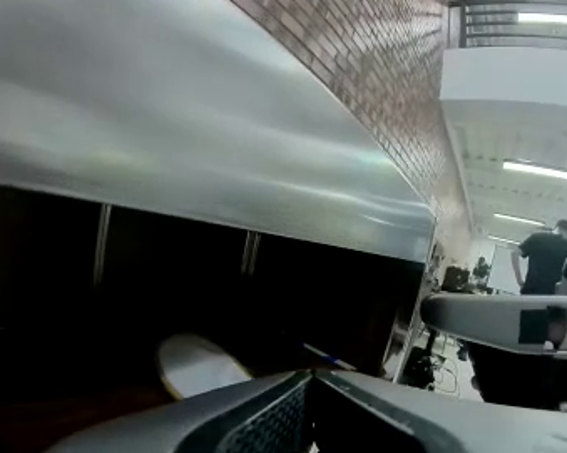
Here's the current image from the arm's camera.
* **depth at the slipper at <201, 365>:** 31.1 centimeters
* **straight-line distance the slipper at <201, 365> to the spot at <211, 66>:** 34.7 centimeters
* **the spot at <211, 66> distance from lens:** 8.0 centimeters
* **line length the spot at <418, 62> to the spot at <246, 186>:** 221.4 centimeters
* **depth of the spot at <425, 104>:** 183.6 centimeters
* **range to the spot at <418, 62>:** 161.0 centimeters
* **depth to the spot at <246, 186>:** 9.9 centimeters
